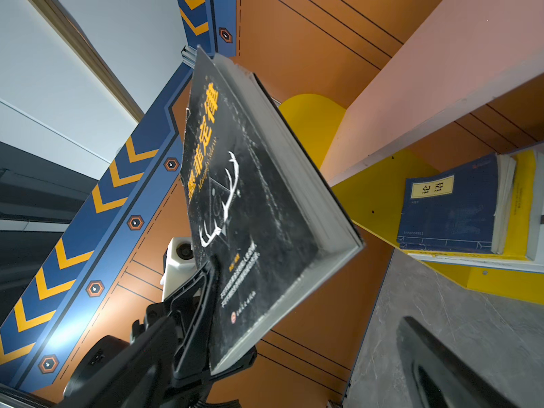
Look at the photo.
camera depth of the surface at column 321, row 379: 74.8 centimetres.
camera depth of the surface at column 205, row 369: 18.5 centimetres.
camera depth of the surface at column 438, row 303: 53.2 centimetres.
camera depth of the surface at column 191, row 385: 18.8 centimetres.
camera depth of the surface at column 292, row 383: 73.5 centimetres.
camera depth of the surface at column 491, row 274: 43.8 centimetres.
